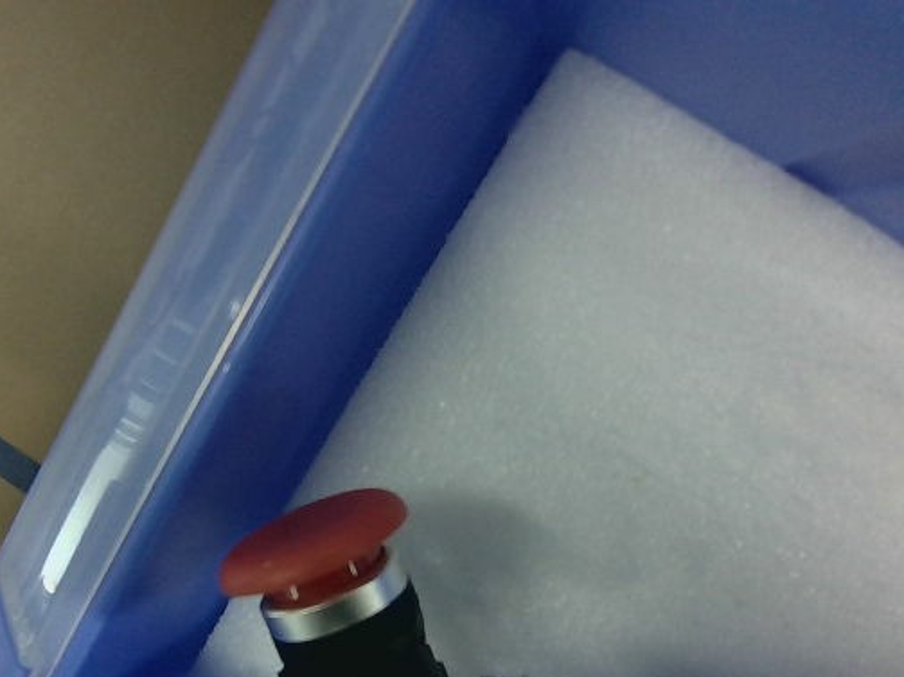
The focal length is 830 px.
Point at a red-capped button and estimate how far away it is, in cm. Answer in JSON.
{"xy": [319, 552], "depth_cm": 14.9}
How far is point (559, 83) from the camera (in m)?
0.177
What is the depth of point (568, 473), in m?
0.188
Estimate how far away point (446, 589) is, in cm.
19.6
